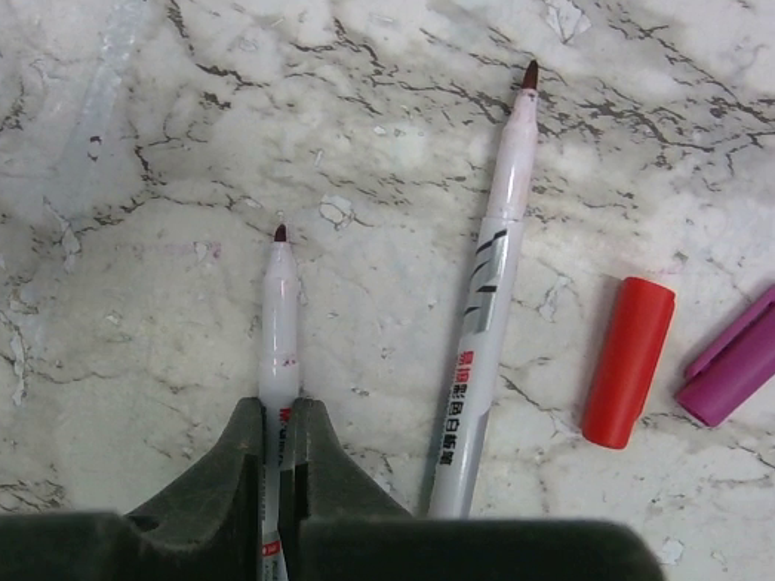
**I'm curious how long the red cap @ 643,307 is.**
Approximately 0.04 m.

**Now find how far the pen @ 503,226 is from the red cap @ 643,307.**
Approximately 0.04 m.

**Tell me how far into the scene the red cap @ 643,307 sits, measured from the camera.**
Approximately 0.14 m.

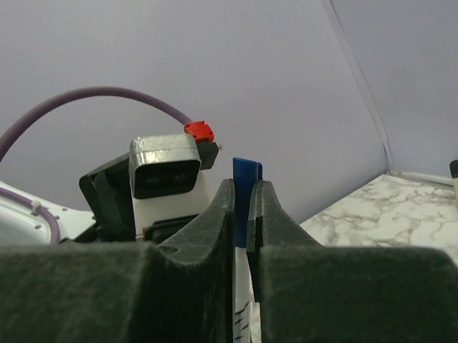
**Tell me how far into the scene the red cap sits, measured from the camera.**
Approximately 0.23 m.

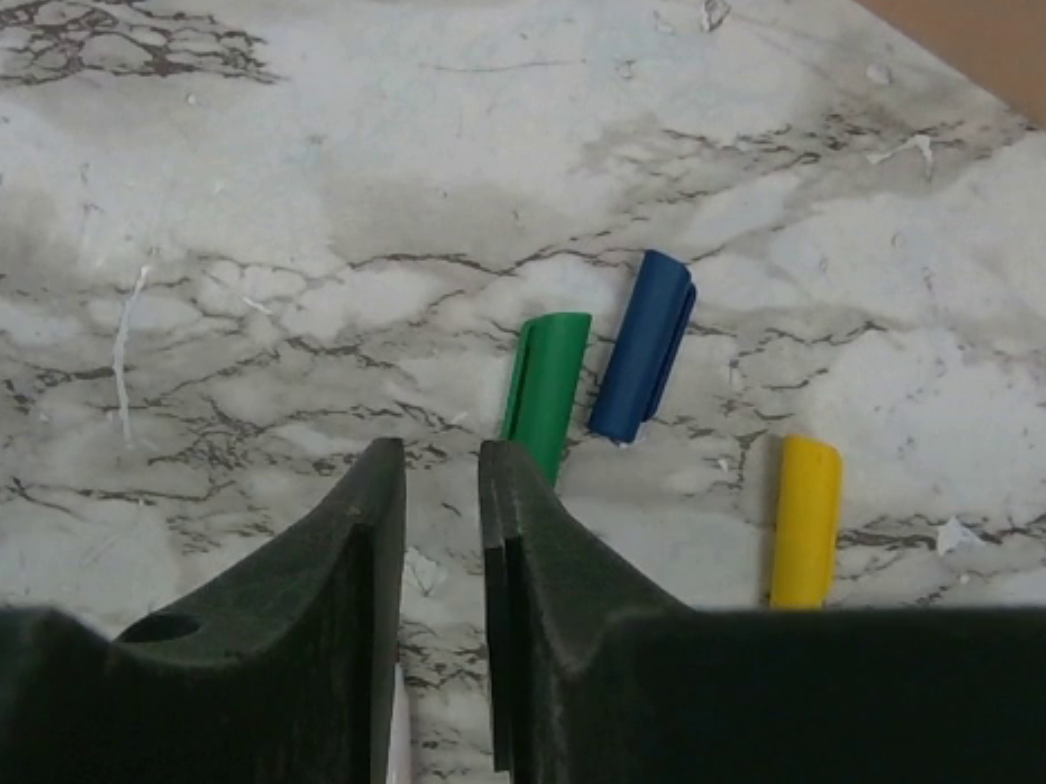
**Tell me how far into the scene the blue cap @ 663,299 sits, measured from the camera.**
Approximately 0.19 m.

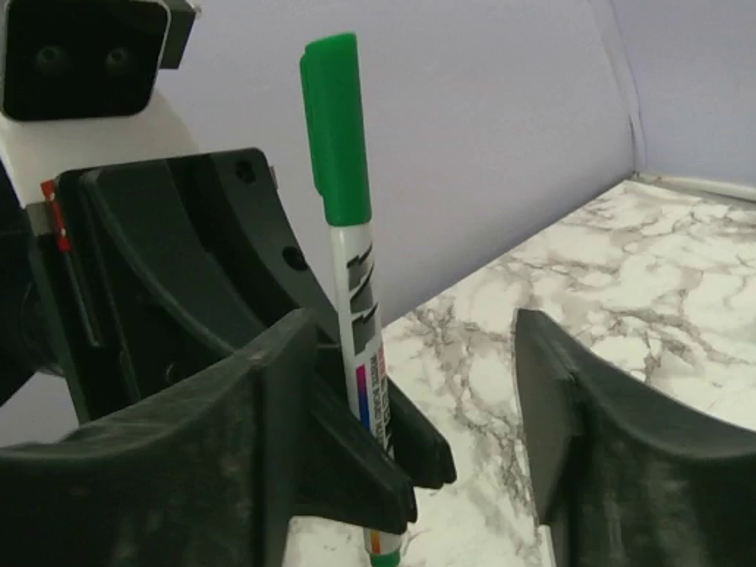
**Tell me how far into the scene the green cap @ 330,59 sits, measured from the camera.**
Approximately 0.12 m.

